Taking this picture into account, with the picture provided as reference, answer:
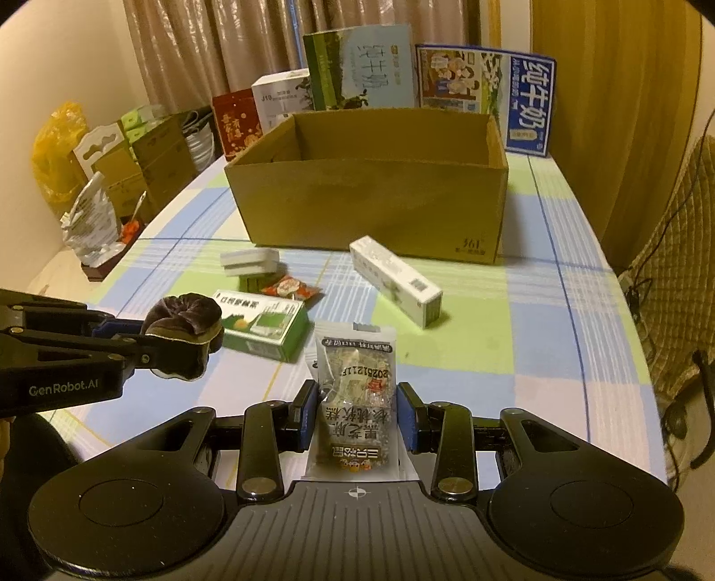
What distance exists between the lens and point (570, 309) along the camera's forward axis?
12.51 inches

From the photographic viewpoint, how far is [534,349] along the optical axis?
29.3 cm

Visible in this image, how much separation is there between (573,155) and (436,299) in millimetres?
654

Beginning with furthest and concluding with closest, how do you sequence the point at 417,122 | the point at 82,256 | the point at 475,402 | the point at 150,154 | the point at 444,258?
the point at 150,154 → the point at 82,256 → the point at 417,122 → the point at 444,258 → the point at 475,402

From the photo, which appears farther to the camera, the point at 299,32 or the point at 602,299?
the point at 299,32

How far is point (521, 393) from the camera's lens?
26.4 cm

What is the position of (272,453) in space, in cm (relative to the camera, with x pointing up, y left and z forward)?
(-3.3, 1.9, 6.9)

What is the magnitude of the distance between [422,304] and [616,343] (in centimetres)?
22.3

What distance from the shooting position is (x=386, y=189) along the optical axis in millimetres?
339

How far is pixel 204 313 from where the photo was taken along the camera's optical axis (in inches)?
7.12

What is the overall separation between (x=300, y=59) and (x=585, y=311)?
5.054ft

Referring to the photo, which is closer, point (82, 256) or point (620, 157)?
point (620, 157)

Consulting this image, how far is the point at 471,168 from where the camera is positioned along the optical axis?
0.293m

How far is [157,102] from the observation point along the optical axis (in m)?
1.444

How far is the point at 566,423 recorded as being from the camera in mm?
236

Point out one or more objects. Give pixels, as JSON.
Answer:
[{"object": "clear snack packet", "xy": [355, 393]}]

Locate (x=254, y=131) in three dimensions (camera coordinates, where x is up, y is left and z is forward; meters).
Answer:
(0.404, 0.234, 0.661)

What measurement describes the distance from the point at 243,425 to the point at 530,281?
363 millimetres
